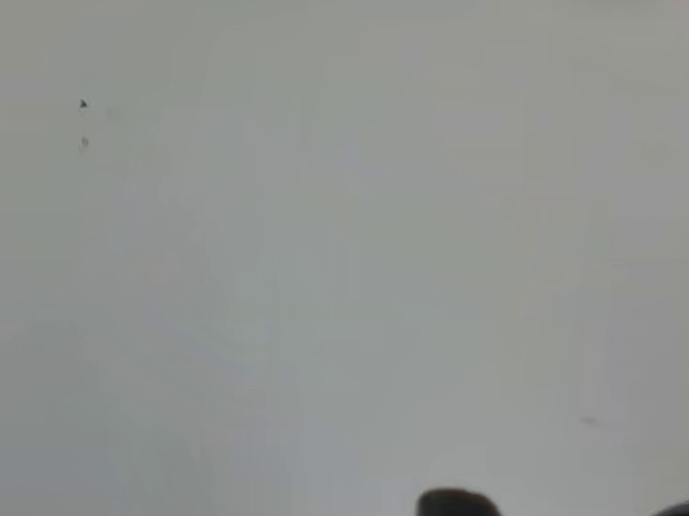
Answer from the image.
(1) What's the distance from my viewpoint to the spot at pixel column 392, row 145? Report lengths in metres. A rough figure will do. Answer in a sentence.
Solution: The spot at pixel column 392, row 145 sits 0.56 m from the camera.
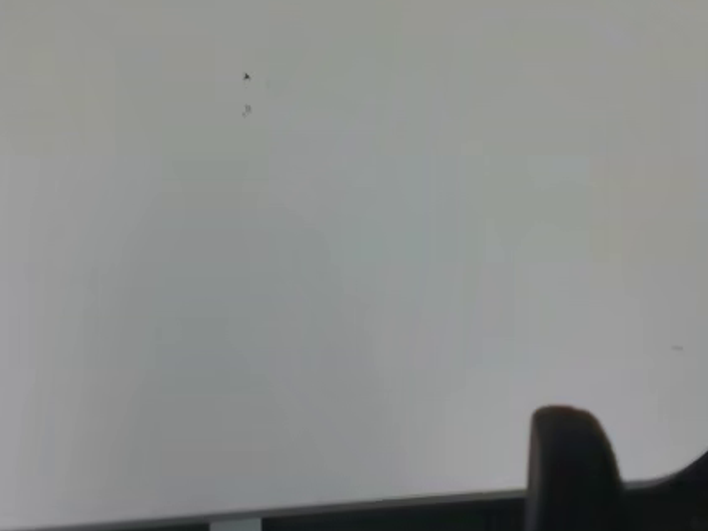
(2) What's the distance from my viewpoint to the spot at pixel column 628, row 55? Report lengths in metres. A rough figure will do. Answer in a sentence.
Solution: The spot at pixel column 628, row 55 sits 0.56 m from the camera.
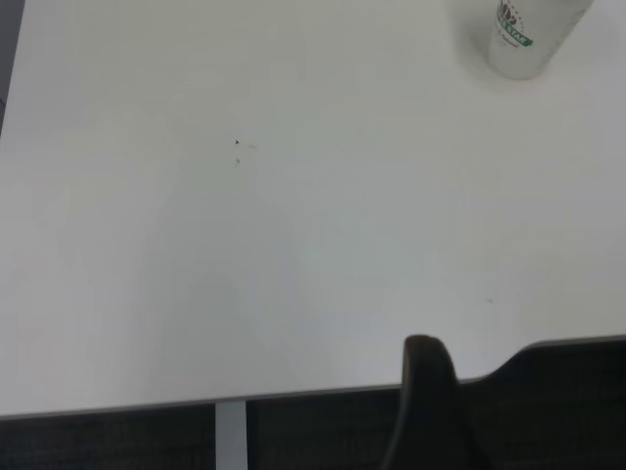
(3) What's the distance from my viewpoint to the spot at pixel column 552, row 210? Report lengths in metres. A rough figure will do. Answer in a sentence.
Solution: The spot at pixel column 552, row 210 sits 0.53 m from the camera.
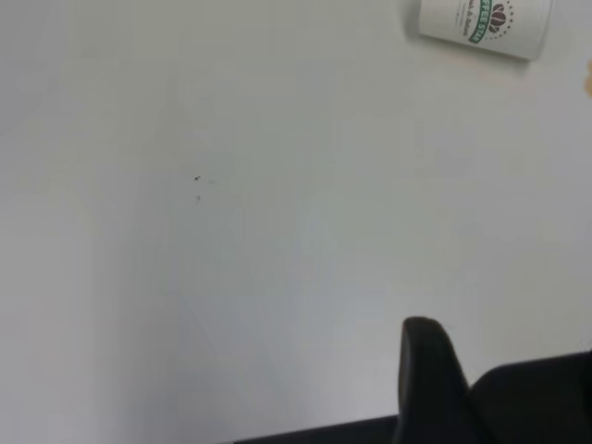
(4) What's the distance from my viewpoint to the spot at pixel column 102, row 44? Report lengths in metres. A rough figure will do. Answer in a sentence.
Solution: The spot at pixel column 102, row 44 sits 0.58 m from the camera.
